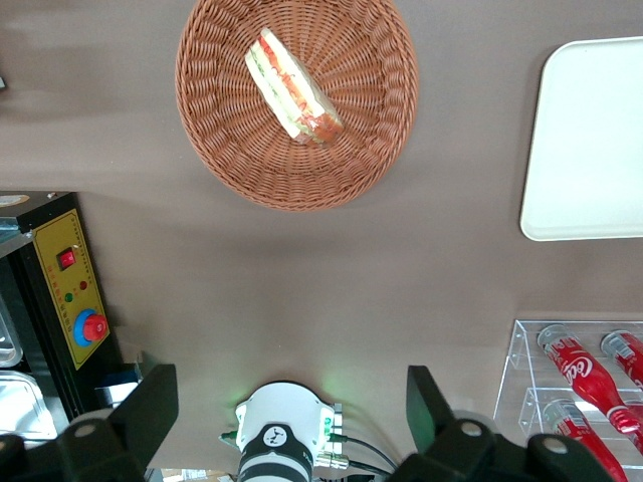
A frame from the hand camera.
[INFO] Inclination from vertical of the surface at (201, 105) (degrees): 30
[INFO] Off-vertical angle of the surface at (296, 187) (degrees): 34
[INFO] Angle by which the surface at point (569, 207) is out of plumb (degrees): 90
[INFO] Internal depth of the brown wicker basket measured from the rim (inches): 1.8
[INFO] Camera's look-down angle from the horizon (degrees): 66
